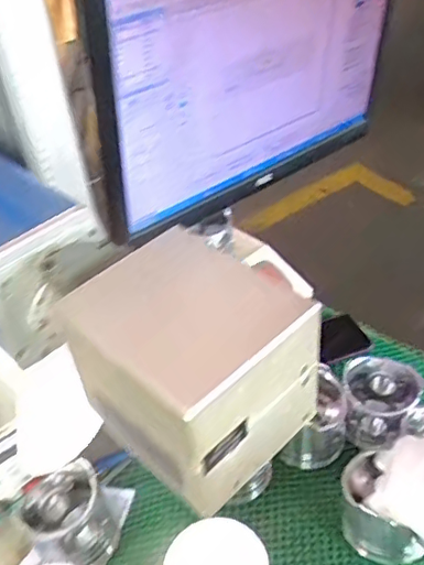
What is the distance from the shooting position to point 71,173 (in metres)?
0.57

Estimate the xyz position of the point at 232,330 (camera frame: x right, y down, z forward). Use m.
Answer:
(0.011, 0.026, 0.343)

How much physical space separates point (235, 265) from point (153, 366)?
0.07m

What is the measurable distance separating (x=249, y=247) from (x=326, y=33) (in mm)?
352

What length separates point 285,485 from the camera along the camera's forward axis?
72.3 centimetres

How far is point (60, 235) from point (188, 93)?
0.28 metres

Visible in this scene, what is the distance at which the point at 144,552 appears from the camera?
0.67 m

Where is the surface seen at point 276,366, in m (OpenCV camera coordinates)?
(0.034, 0.044, 0.329)

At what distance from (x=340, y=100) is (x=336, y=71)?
0.159 feet

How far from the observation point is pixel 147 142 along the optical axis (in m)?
0.63

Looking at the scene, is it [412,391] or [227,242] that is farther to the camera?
[227,242]

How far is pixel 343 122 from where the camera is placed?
0.85 meters

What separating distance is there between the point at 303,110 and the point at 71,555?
58.0cm

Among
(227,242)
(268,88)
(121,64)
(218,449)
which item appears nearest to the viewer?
(218,449)

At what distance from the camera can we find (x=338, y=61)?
2.552 feet

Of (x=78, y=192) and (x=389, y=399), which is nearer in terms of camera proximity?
(x=78, y=192)

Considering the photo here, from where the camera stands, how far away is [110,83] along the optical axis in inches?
22.20

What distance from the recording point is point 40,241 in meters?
0.42

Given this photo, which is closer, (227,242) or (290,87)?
(290,87)

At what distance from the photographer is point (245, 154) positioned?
0.75 m

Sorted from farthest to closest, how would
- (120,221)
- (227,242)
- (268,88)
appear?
(227,242), (268,88), (120,221)

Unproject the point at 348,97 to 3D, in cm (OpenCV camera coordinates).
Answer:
(18.0, -24.4, 82.5)

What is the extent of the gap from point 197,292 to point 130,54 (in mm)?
300
